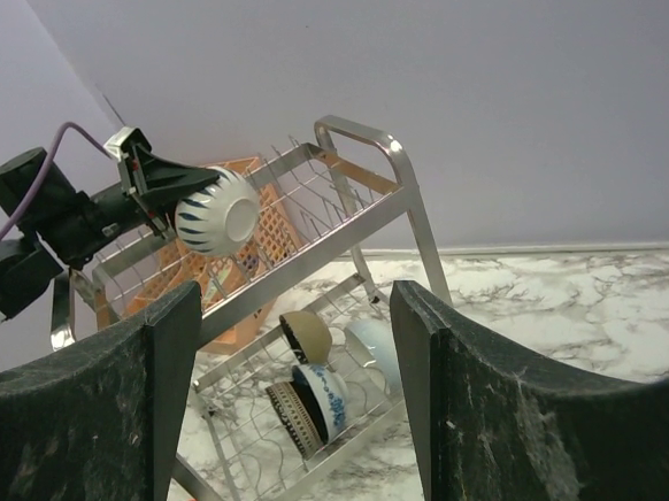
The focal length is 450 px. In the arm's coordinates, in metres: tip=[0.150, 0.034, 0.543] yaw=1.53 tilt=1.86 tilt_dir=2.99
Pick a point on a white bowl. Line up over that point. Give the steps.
White bowl: at (216, 221)
Going straight down, the gripper lands: below the image
Gap right in the image: about -0.149 m
Gap up in the image: about 0.305 m
Image right, in the arm's axes = (cos(yaw), sin(yaw)) = (cos(1.53), sin(1.53)) = (0.041, 0.999)
Image up, in the arm's axes = (-sin(yaw), cos(yaw)) = (-0.999, 0.041)
Move = gap right * image right + gap up * image up = -0.149 * (0.041, 0.999) + 0.305 * (-0.999, 0.041) = (-0.311, -0.136) m
New position = tip + move = (0.150, 0.034) + (-0.311, -0.136) = (-0.161, -0.102) m
Length of the move = sqrt((-0.311)^2 + (-0.136)^2) = 0.339 m
Lined up to begin with (within 0.02 m)? 0.339 >= 0.02, so no
